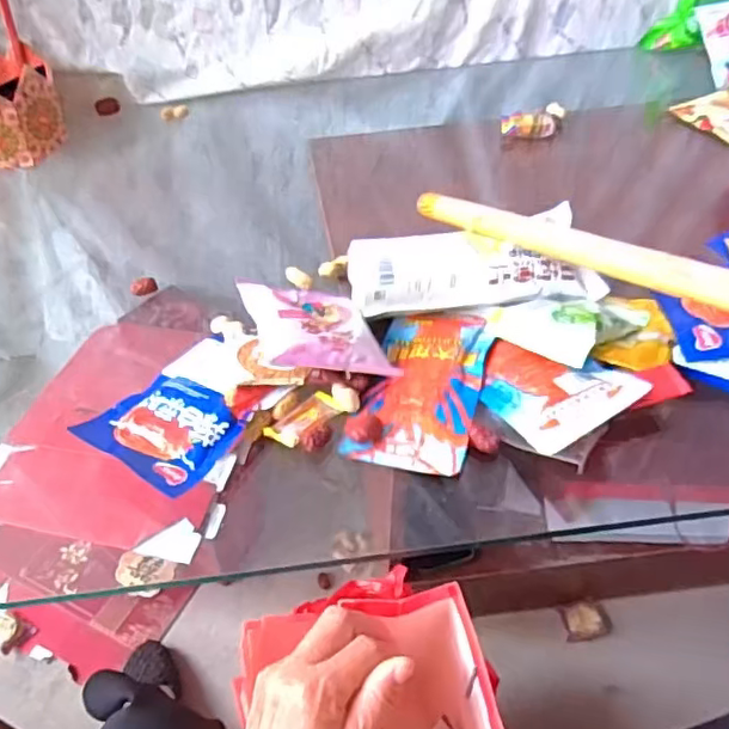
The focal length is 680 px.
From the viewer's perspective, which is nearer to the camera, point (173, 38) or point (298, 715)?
point (298, 715)

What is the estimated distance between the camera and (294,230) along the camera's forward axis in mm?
1188

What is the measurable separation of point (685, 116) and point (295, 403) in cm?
67.2

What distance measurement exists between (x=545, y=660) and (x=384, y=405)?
1.694 ft

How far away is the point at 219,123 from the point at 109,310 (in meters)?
0.366

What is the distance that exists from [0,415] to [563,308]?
112.8 centimetres

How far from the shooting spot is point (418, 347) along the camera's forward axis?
2.008 feet

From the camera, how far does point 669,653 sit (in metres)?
0.911

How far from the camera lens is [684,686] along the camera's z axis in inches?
34.83

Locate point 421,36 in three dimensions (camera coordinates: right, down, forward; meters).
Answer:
(0.077, -0.464, 1.028)

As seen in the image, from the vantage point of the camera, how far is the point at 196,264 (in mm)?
1168

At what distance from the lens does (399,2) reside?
99.6cm

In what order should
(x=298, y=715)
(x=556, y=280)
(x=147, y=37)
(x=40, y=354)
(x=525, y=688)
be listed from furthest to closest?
(x=40, y=354), (x=147, y=37), (x=525, y=688), (x=556, y=280), (x=298, y=715)

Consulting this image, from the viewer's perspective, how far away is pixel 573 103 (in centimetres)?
112.9

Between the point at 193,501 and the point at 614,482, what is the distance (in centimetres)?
65.8

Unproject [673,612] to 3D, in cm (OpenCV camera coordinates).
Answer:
(41.9, 34.0, 94.1)

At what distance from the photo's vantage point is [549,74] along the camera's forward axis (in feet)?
3.591

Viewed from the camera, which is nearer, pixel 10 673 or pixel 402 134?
pixel 10 673

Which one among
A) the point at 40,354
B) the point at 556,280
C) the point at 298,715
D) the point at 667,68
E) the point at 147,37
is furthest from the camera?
the point at 40,354

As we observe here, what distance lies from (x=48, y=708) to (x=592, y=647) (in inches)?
28.85

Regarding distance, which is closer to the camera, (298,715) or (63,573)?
(298,715)

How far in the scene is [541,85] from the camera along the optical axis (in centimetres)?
110.4

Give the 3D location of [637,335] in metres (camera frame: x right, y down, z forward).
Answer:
(0.232, -0.023, 0.610)
